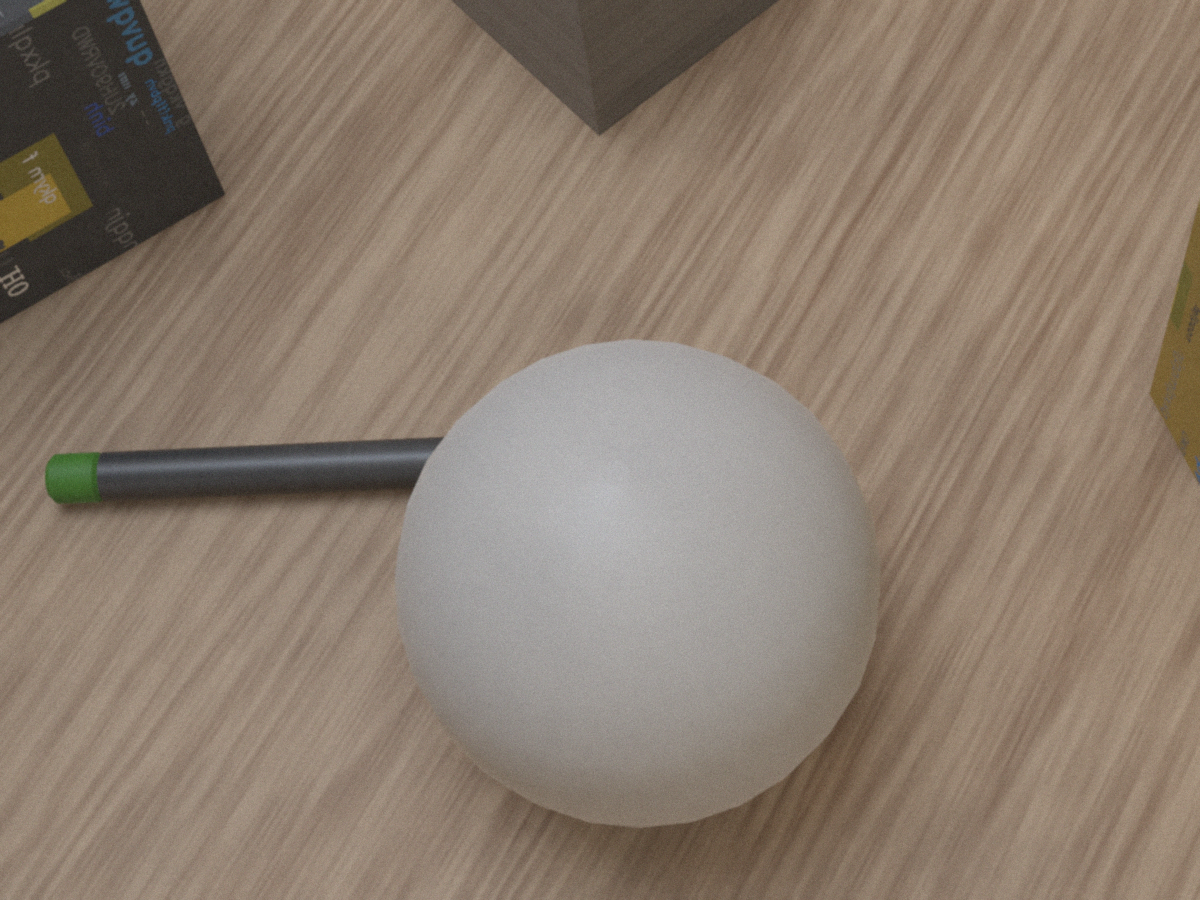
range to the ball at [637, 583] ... 290mm
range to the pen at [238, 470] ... 373mm
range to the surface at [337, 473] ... 372mm
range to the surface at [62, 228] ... 391mm
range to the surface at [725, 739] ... 298mm
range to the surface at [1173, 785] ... 341mm
